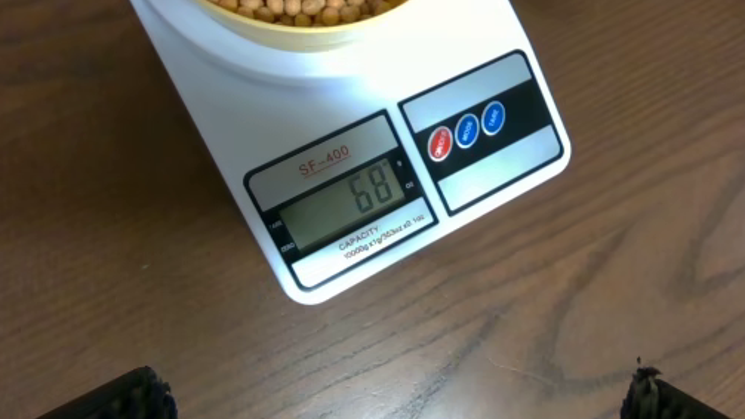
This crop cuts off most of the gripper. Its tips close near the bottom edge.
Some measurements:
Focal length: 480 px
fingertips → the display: 12.3 cm
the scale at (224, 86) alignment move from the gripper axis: left by 7.1 cm; up by 4.1 cm
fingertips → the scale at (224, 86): 15.1 cm
